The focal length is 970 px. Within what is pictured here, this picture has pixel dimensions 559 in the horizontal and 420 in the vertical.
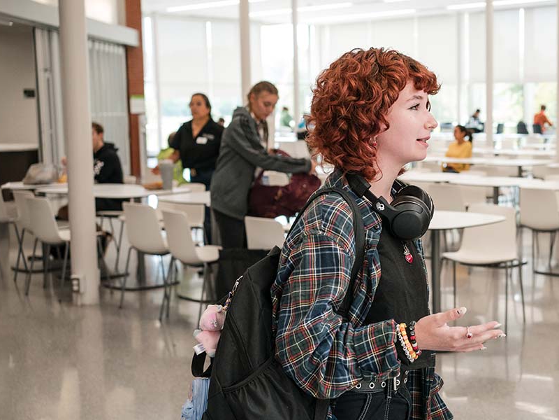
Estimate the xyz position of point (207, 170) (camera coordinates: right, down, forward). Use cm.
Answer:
(-64, -36, 874)

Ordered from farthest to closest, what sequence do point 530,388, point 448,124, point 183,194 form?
point 448,124, point 183,194, point 530,388

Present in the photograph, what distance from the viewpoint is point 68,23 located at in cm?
652

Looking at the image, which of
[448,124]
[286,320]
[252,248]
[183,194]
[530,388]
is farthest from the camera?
[448,124]

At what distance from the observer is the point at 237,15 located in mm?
24533

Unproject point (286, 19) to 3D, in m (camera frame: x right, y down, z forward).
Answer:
(0.19, -4.87, 24.80)

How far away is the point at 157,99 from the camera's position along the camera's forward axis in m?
23.1

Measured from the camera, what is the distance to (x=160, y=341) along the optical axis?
19.1 ft

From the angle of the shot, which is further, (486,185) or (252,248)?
(486,185)

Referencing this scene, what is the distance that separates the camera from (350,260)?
65.5 inches

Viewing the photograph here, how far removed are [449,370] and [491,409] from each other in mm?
680

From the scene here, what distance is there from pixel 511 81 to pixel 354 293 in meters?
23.4

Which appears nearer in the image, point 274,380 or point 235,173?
point 274,380

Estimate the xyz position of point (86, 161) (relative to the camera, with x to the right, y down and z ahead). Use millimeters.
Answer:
(-1325, -333, 6667)

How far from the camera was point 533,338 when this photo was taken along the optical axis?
567 centimetres

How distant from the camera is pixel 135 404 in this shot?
182 inches

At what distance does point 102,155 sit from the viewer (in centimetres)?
855

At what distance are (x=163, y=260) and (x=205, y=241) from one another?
140 centimetres

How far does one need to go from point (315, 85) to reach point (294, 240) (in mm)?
313

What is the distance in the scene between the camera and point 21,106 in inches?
541

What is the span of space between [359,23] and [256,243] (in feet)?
68.8

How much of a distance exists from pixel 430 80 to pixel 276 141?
19.0 m

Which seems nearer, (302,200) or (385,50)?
(385,50)
